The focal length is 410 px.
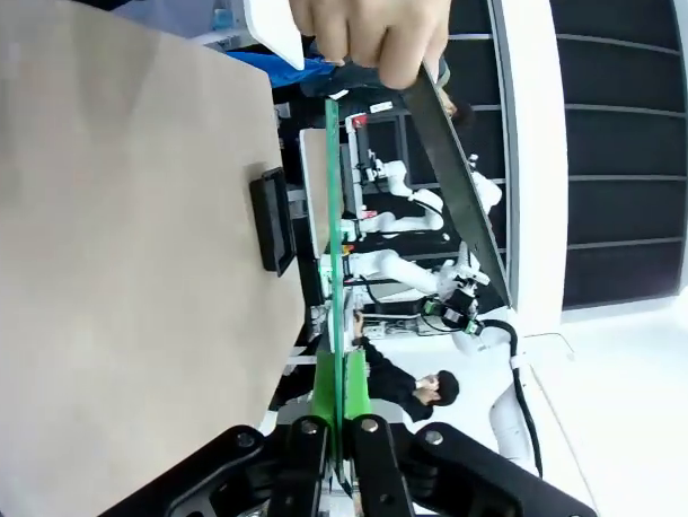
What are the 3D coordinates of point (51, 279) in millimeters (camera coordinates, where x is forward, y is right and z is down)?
(237, -207, 14)

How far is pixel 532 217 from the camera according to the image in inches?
168.44

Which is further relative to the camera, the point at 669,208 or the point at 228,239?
the point at 669,208

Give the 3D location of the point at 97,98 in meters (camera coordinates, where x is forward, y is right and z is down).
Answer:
(0.291, -0.213, -0.139)

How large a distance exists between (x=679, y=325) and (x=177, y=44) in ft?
19.386

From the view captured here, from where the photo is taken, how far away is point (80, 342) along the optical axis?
0.261 m

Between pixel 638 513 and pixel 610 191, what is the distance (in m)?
3.637

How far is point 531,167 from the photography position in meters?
4.100

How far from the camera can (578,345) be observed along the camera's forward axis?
4.211 metres

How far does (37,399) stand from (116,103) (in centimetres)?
26.3

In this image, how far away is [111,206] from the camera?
1.030 feet

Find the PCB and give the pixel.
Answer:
[336,282]

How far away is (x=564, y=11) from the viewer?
352.5 cm

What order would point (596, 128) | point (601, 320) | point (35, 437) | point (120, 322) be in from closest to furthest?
point (35, 437), point (120, 322), point (596, 128), point (601, 320)

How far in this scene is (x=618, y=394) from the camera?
10.737 feet

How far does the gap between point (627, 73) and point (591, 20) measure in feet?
2.488

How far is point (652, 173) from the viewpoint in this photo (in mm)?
4012

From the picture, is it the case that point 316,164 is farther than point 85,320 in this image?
Yes
